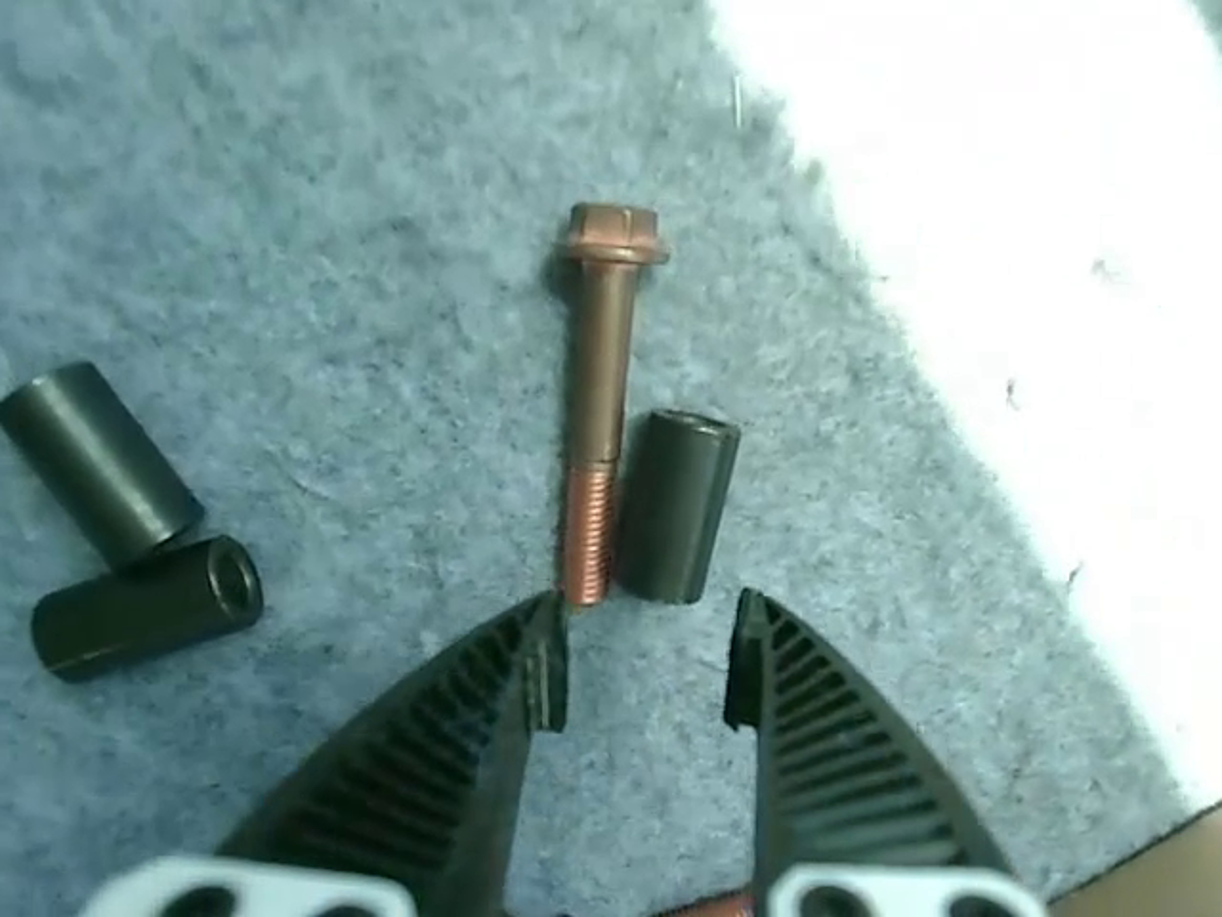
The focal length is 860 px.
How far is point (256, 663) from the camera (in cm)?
17.2
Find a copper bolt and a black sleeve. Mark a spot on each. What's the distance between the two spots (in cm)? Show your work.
Copper bolt: at (596, 402), depth ≈ 15.9 cm
Black sleeve: at (678, 501), depth ≈ 15.7 cm
Gap in the image plane ≈ 2.4 cm
Depth gap = 15.9 - 15.7 = 0.2 cm
Distance = √(gap in the image plane² + depth gap²) = √(2.4² + 0.2²) = 2.4 cm
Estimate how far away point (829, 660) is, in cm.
10.9
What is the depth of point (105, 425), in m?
0.15
